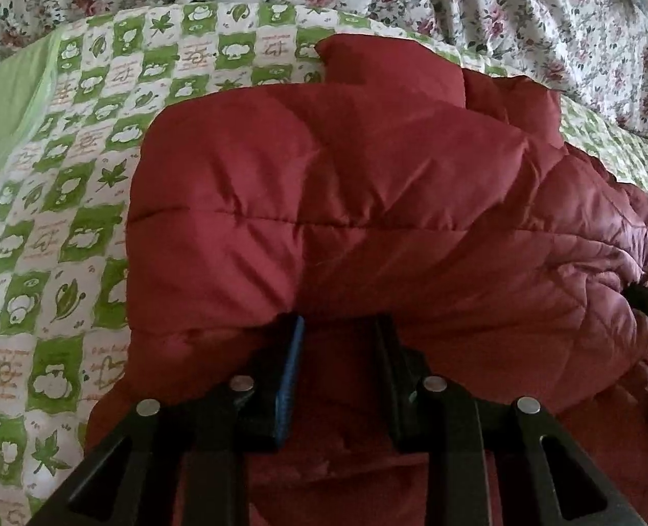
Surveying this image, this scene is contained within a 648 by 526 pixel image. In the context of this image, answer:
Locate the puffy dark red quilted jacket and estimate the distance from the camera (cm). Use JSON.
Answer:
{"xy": [376, 195], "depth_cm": 10.7}

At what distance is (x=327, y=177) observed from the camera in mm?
109

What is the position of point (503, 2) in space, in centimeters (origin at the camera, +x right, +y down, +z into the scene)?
(22.1, -32.2, 24.3)

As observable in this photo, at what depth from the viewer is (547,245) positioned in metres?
0.114

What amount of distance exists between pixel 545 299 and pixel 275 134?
132 millimetres

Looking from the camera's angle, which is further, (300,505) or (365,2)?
(365,2)

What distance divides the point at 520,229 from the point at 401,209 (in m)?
0.055

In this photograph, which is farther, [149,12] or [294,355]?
[149,12]

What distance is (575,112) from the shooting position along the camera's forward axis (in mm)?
333

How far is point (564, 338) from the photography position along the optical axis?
110 millimetres

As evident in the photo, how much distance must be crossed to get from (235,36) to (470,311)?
0.307 metres

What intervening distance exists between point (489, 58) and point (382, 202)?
37.3 cm

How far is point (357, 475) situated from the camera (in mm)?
93

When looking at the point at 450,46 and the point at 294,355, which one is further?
the point at 450,46

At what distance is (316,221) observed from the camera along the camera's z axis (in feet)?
0.359

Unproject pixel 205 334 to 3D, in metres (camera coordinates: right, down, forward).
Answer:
(-0.041, 0.025, 0.102)

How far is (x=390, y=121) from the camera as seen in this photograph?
111 mm

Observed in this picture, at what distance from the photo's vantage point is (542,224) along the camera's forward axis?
11.3 centimetres
